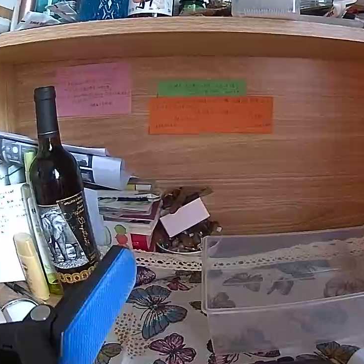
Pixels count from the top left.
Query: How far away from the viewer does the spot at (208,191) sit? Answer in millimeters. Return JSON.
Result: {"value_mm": 524}
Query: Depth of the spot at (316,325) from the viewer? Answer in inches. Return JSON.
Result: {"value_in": 10.7}
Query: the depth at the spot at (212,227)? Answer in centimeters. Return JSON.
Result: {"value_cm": 49.4}
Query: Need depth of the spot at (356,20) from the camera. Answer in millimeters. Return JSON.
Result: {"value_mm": 242}
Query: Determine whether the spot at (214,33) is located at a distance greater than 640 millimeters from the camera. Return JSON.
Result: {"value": false}
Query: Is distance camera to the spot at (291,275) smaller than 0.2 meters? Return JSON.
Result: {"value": false}
